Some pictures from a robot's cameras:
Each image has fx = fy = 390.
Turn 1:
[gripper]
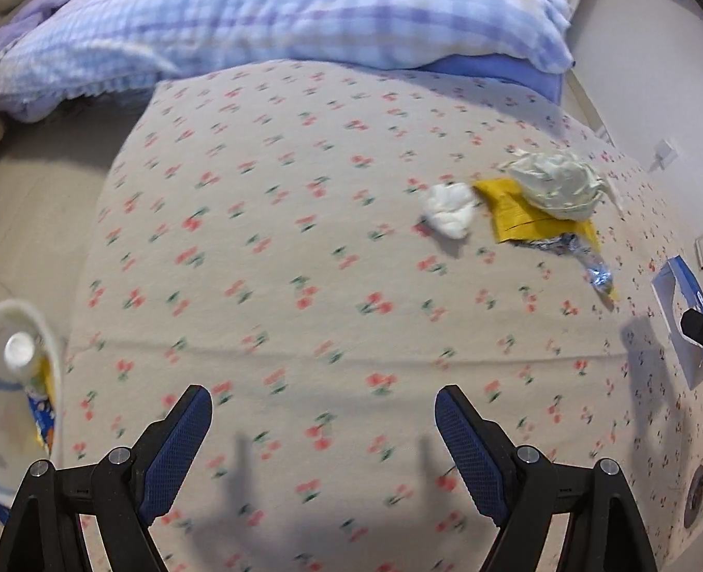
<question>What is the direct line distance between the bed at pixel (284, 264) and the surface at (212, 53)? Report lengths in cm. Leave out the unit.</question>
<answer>36.4</answer>
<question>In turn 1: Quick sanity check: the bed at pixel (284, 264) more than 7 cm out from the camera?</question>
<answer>Yep</answer>
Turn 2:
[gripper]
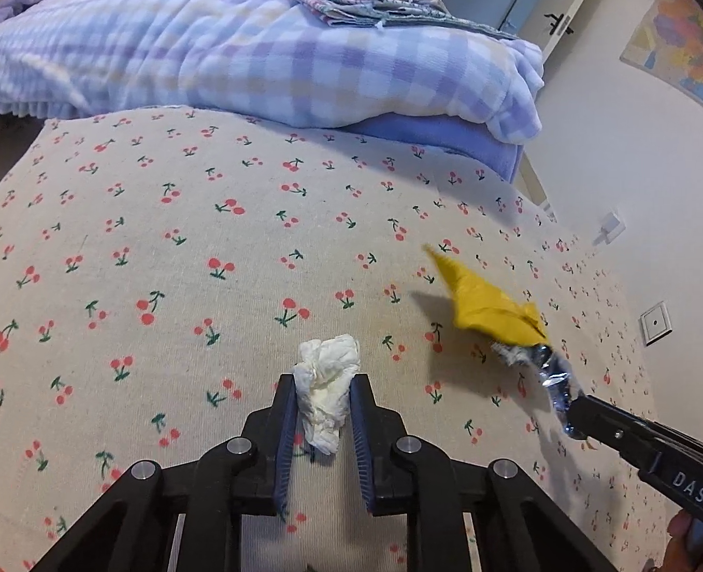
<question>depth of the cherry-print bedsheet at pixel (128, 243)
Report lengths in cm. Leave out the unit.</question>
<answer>13.9</answer>
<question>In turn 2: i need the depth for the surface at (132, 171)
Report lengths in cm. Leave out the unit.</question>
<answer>16.5</answer>
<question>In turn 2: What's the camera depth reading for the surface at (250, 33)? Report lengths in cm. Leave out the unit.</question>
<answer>20.8</answer>
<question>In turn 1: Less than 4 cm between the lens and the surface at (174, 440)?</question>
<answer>Nope</answer>
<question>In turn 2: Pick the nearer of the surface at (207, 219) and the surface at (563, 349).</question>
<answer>surface at (207, 219)</answer>
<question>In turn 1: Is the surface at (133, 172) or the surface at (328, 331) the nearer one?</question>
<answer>surface at (328, 331)</answer>
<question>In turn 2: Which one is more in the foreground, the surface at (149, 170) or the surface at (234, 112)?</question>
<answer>surface at (149, 170)</answer>
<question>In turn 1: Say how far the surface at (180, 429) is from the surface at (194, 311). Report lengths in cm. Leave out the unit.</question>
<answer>10.7</answer>
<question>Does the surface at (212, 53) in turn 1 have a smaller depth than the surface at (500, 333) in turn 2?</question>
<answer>Nope</answer>
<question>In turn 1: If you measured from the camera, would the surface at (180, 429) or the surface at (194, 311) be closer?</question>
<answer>surface at (180, 429)</answer>
